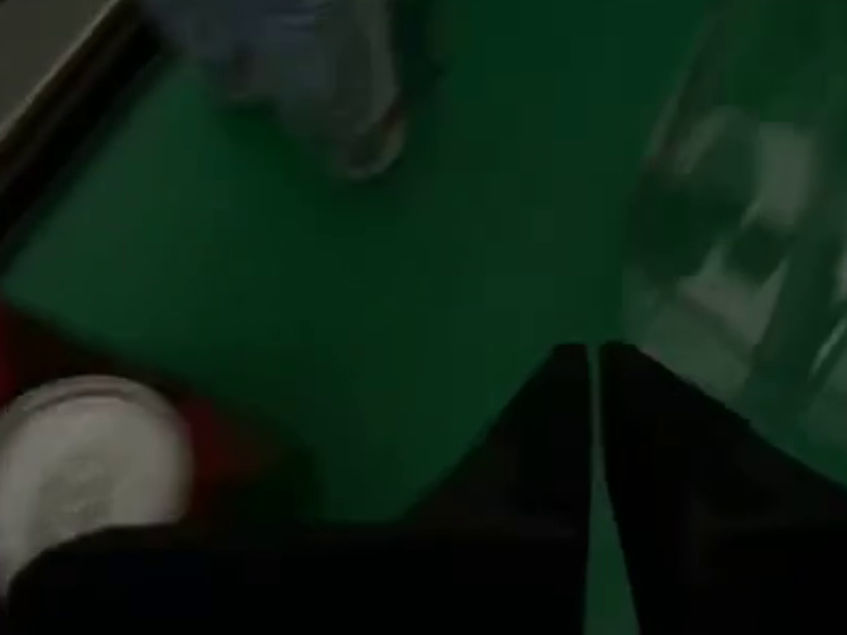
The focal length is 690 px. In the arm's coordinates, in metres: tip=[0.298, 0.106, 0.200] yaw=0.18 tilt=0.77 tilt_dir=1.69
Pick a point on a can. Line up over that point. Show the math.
Can: at (75, 471)
Spot straight below the gripper: (522, 493)
Error right in the picture ≈ -0.120 m
Error up in the picture ≈ -0.007 m, ignoring height (the point only appears above the landing spot because of the viewpoint)
Picture right, in the arm's axes = (cos(yaw), sin(yaw)) = (cos(0.18), sin(0.18)) = (0.984, 0.179)
Picture up, in the arm's axes = (-sin(yaw), cos(yaw)) = (-0.179, 0.984)
Move = error right * picture right + error up * picture up = -0.120 * (0.984, 0.179) + (-0.007) * (-0.179, 0.984) = (-0.117, -0.028) m
Goal = tip + move = (0.298, 0.106) + (-0.117, -0.028) = (0.181, 0.078) m
Distance to move = sqrt((-0.117)^2 + (-0.028)^2) = 0.120 m
Lined up already (within 0.02 m)? 0.120 >= 0.02, so no
